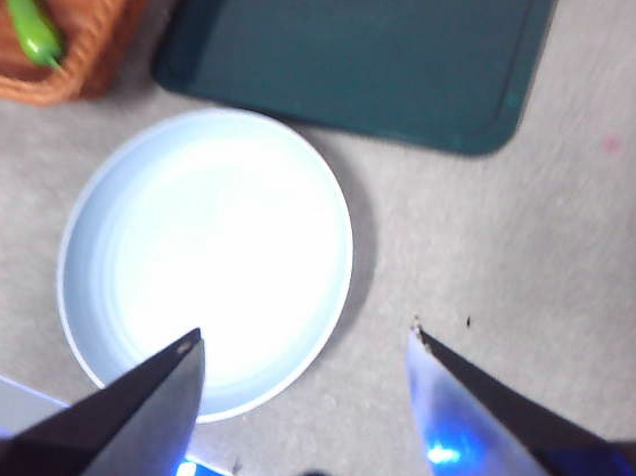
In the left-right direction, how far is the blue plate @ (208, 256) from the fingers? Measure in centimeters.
6.7 cm to the left

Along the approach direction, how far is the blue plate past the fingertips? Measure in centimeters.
21.7 cm

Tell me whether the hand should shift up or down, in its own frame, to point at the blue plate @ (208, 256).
down

